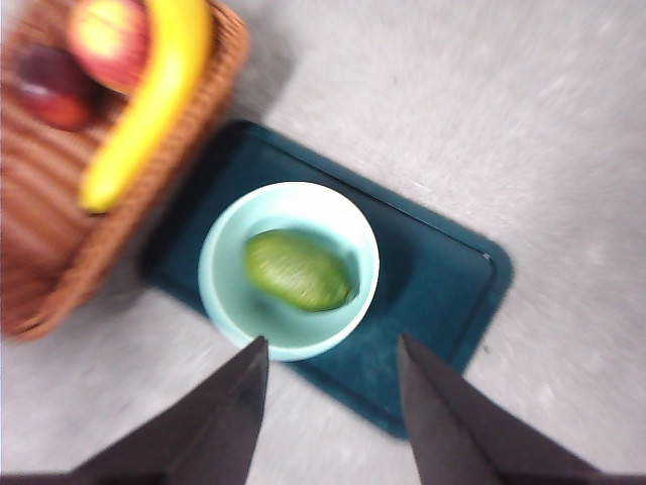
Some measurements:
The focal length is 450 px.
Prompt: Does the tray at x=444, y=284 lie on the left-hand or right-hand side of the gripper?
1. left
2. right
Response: 2.

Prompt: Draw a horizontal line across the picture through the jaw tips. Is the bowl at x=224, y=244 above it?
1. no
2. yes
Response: 2.

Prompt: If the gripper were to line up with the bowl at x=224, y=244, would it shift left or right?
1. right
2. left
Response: 2.

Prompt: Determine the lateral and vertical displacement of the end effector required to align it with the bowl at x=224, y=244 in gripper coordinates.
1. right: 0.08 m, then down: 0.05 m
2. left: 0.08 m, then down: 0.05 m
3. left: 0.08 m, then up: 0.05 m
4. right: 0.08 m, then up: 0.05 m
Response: 2.

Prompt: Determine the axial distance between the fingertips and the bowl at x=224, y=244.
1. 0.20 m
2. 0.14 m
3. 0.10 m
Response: 1.

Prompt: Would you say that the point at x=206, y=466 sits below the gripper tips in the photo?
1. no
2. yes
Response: 2.

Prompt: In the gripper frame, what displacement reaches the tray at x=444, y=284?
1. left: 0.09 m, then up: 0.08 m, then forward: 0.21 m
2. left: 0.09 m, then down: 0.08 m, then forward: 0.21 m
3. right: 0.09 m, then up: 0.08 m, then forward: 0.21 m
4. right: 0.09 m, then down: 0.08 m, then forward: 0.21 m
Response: 4.

